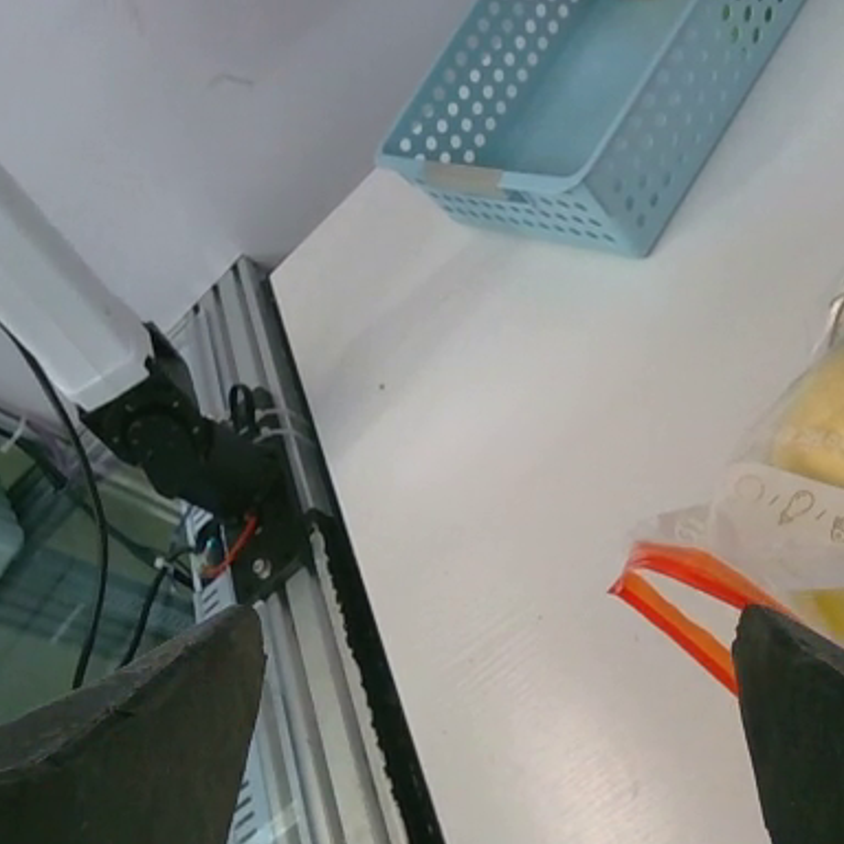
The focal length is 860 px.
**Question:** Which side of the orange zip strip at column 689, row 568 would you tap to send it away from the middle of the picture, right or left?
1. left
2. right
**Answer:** 1

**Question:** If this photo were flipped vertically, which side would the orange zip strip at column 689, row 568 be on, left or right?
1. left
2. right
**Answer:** 2

